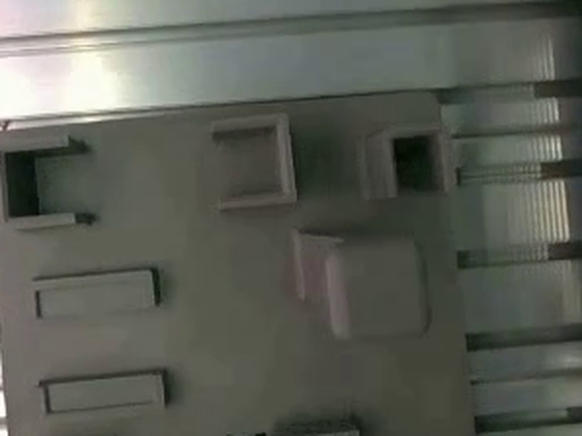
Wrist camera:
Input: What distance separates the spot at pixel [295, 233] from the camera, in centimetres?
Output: 36.2 centimetres
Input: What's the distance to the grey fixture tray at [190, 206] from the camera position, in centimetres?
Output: 35.9 centimetres
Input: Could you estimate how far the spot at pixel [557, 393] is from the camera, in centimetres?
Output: 38.8 centimetres
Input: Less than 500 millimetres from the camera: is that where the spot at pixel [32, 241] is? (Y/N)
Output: Y
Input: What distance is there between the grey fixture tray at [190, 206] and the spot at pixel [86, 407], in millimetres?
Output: 102 millimetres
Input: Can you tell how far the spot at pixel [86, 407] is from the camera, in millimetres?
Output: 346 millimetres
